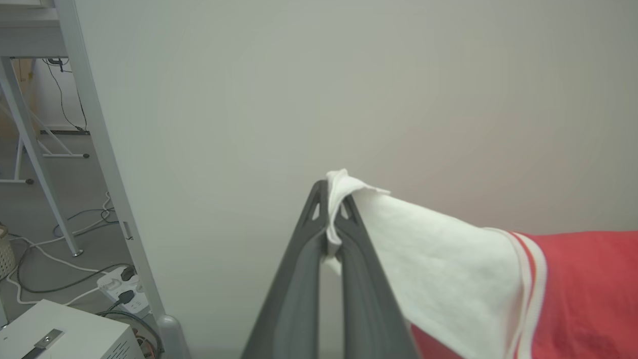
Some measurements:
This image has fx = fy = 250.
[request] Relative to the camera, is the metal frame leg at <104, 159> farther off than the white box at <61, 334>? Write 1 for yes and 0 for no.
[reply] 0
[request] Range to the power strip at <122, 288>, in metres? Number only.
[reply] 0.754
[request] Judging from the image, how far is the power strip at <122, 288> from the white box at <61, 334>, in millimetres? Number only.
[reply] 289
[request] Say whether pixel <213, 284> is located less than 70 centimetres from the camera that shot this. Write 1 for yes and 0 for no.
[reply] 1
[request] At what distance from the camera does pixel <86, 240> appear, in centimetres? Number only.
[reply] 98.2
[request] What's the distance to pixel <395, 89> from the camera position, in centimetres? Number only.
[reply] 26.4
